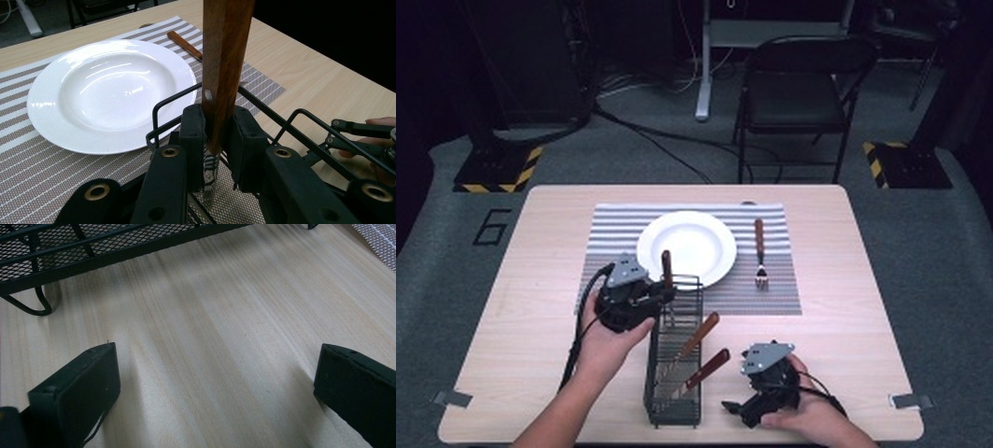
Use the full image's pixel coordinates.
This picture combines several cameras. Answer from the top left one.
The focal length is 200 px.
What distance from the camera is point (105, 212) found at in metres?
0.05

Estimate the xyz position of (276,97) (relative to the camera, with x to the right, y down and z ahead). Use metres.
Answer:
(0.129, -0.024, 0.331)

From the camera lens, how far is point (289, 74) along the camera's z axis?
37.3 centimetres

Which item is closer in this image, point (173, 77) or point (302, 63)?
point (173, 77)

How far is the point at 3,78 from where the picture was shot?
0.989 ft

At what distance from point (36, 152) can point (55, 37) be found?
0.25m

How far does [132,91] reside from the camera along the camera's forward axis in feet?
0.98

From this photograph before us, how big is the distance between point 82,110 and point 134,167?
10.8cm

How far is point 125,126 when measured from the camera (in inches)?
10.20

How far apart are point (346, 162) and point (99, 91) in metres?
0.35

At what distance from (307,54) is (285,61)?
0.06 meters

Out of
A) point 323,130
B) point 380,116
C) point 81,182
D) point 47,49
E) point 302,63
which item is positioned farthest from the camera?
point 302,63

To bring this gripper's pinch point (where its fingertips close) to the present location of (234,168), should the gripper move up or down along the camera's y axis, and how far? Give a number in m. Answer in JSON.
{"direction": "down", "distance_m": 0.017}

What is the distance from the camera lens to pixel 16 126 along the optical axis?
253 mm

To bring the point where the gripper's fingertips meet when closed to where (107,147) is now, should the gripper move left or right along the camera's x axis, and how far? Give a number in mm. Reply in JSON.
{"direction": "left", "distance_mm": 104}

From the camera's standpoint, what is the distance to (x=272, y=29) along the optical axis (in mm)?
476

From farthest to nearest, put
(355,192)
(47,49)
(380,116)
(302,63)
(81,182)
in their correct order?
(302,63), (47,49), (380,116), (81,182), (355,192)

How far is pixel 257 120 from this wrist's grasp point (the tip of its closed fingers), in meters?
0.20

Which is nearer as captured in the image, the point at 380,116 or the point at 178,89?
the point at 178,89

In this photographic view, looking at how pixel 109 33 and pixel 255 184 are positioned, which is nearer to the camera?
pixel 255 184

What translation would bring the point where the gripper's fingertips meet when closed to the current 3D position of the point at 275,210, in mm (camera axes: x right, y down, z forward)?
(16, 26, -46)

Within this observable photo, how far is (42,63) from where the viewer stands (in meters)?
0.33

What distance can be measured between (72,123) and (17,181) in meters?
0.08

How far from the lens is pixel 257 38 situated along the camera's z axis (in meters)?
0.44

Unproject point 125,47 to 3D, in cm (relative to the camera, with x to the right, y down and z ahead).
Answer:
(-11.6, -10.4, 32.3)

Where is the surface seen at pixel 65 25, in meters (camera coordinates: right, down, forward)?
(-1.008, -0.660, 1.532)

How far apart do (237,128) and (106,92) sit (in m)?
0.26
